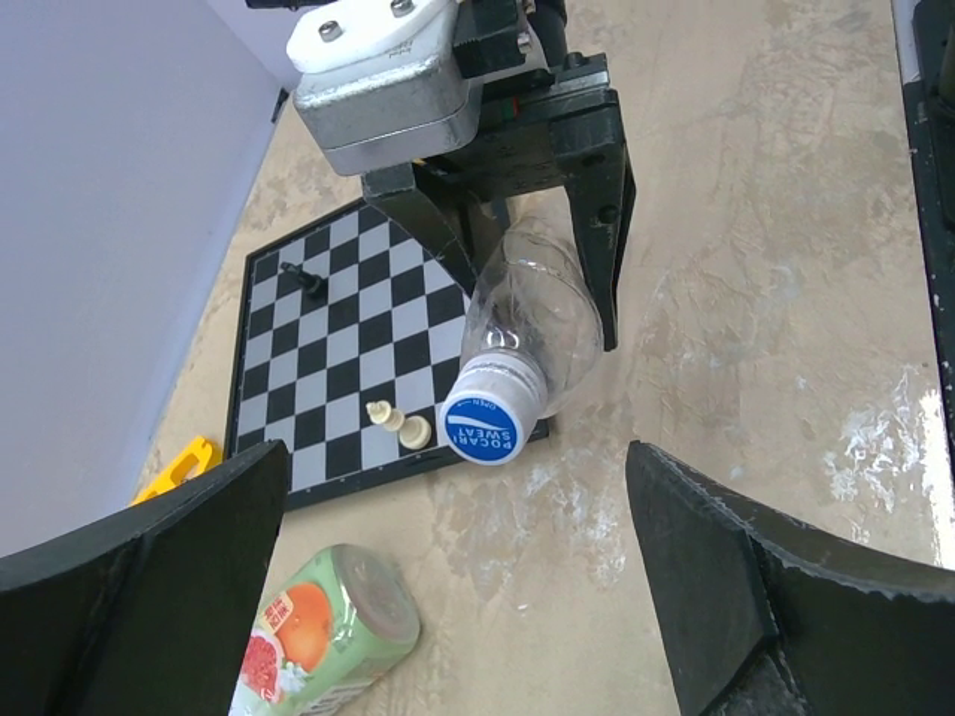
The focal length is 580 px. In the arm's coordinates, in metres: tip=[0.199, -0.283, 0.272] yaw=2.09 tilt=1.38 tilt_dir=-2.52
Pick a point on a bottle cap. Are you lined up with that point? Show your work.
Bottle cap: at (493, 409)
Going straight down, the gripper lands at: (672, 590)
Gap right in the picture ≈ -0.002 m
Gap up in the picture ≈ 0.024 m
Picture right, in the arm's axes = (cos(yaw), sin(yaw)) = (cos(2.09), sin(2.09)) = (-0.496, 0.868)
Picture up, in the arm's axes = (-sin(yaw), cos(yaw)) = (-0.868, -0.496)
Move = gap right · picture right + gap up · picture up = -0.002 · (-0.496, 0.868) + 0.024 · (-0.868, -0.496) = (-0.020, -0.014) m
New position = tip + move = (0.199, -0.283) + (-0.020, -0.014) = (0.179, -0.297) m
Distance to move = √((-0.020)² + (-0.014)²) = 0.024 m
Lined up (within 0.02 m)? 0.024 ≥ 0.02, so no
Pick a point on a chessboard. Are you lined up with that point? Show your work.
Chessboard: at (376, 331)
Going straight down, the gripper lands at: (672, 590)
Gap right in the picture ≈ -0.216 m
Gap up in the picture ≈ 0.226 m
Picture right, in the arm's axes = (cos(yaw), sin(yaw)) = (cos(2.09), sin(2.09)) = (-0.496, 0.868)
Picture up, in the arm's axes = (-sin(yaw), cos(yaw)) = (-0.868, -0.496)
Move = gap right · picture right + gap up · picture up = -0.216 · (-0.496, 0.868) + 0.226 · (-0.868, -0.496) = (-0.089, -0.300) m
New position = tip + move = (0.199, -0.283) + (-0.089, -0.300) = (0.110, -0.583) m
Distance to move = √((-0.089)² + (-0.300)²) = 0.313 m
Lined up (within 0.02 m)? 0.313 ≥ 0.02, so no
